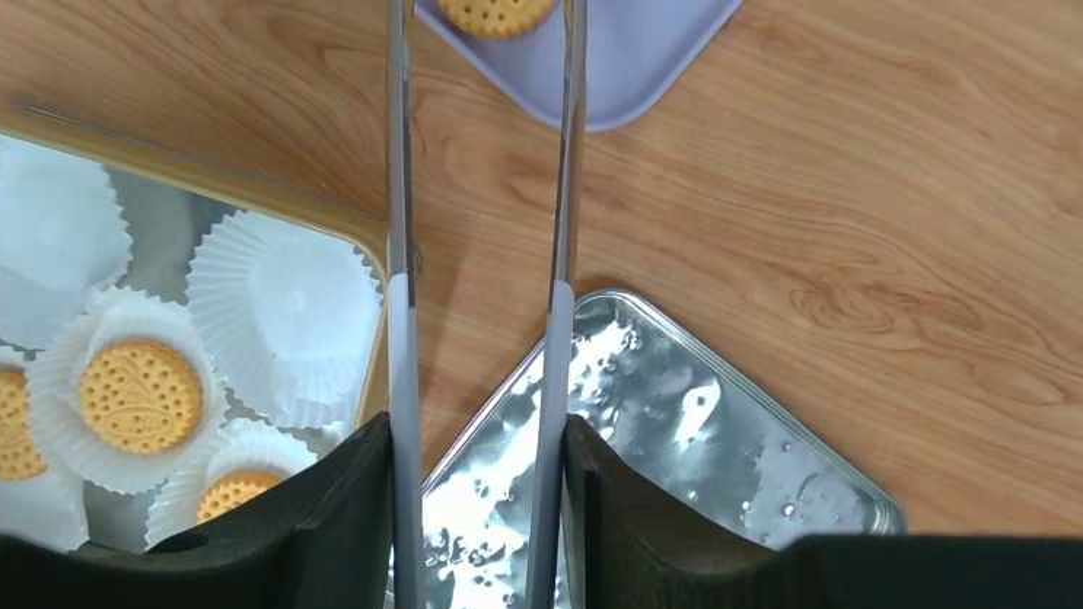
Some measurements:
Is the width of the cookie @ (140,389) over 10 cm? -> No.
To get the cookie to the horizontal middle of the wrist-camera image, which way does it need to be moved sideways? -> Right.
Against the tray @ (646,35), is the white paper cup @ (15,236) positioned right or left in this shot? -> Left.
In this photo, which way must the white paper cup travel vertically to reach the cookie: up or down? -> Down.
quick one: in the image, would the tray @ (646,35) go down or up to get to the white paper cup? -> Down.
